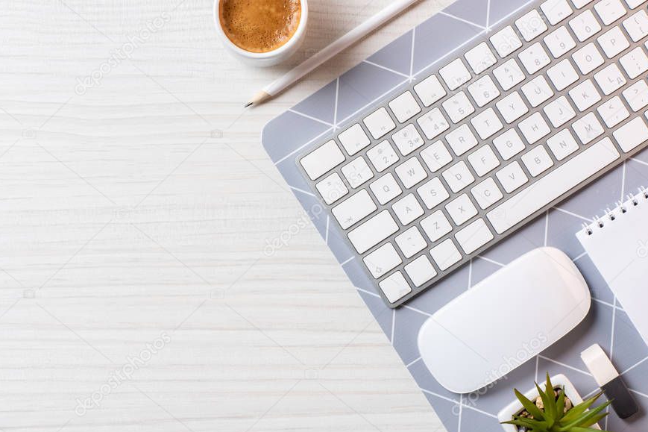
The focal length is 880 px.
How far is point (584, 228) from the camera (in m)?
0.556
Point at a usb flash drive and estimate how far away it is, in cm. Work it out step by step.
Pixel: (610, 381)
Edges: (588, 348), (631, 415)
Size in pixels = √((631 - 588)² + (415 - 348)²) = 80 px
Real size ≈ 5.0 cm
Depth = focal length · real size / size in pixels = 880 · 5.0 / 80 = 55.0 cm
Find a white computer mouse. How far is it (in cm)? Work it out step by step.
Pixel: (505, 320)
Edges: (428, 369), (578, 271)
Size in pixels = √((578 - 428)² + (369 - 271)²) = 179 px
Real size ≈ 11.0 cm
Depth = focal length · real size / size in pixels = 880 · 11.0 / 179 = 54.1 cm
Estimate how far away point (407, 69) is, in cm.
56.3
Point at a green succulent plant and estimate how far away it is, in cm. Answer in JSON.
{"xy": [558, 430], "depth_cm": 52.8}
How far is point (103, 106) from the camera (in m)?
0.568
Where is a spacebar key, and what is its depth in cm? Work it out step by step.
Pixel: (553, 185)
Edges: (491, 225), (614, 145)
Size in pixels = √((614 - 491)² + (225 - 145)²) = 147 px
Real size ≈ 9.2 cm
Depth = focal length · real size / size in pixels = 880 · 9.2 / 147 = 55.1 cm
